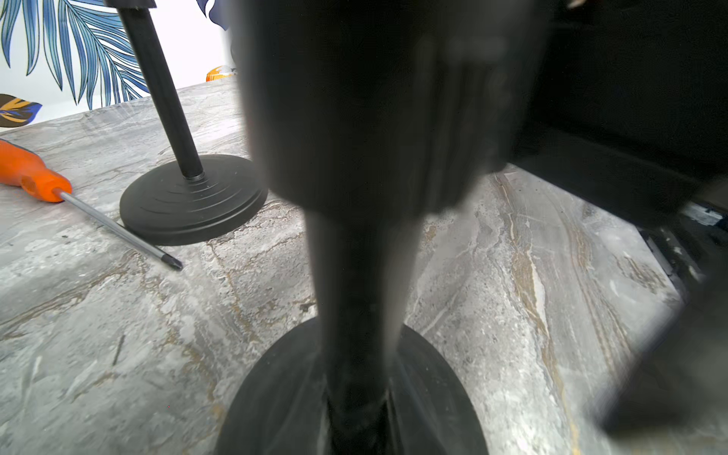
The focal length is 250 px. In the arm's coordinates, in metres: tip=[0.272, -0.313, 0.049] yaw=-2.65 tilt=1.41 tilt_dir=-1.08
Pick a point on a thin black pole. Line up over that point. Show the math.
Thin black pole: pixel (135, 16)
Going straight down, the gripper lands at: (355, 406)
Offset right in the picture ≈ -0.135 m
Offset up in the picture ≈ 0.136 m
Picture right, in the arm's axes = (cos(yaw), sin(yaw)) = (cos(-2.65), sin(-2.65)) = (-0.882, -0.472)
Picture up, in the arm's axes = (-sin(yaw), cos(yaw)) = (0.472, -0.882)
Move = offset right × picture right + offset up × picture up = -0.135 × (-0.882, -0.472) + 0.136 × (0.472, -0.882) = (0.183, -0.056) m
New position = tip + move = (0.272, -0.313) + (0.183, -0.056) = (0.455, -0.369) m
Length of the move = √(0.183² + (-0.056)²) = 0.191 m
Lined up before the move (within 0.02 m)? 0.191 ≥ 0.02, so no
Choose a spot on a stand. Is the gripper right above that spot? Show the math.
Stand: pixel (195, 198)
Going straight down, the gripper lands at: (355, 406)
Offset right in the picture ≈ -0.131 m
Offset up in the picture ≈ 0.126 m
Picture right, in the arm's axes = (cos(yaw), sin(yaw)) = (cos(-2.65), sin(-2.65)) = (-0.882, -0.472)
Picture up, in the arm's axes = (-sin(yaw), cos(yaw)) = (0.472, -0.882)
Move = offset right × picture right + offset up × picture up = -0.131 × (-0.882, -0.472) + 0.126 × (0.472, -0.882) = (0.175, -0.049) m
New position = tip + move = (0.272, -0.313) + (0.175, -0.049) = (0.447, -0.362) m
Length of the move = √(0.175² + (-0.049)²) = 0.182 m
Lined up (within 0.02 m)? 0.182 ≥ 0.02, so no
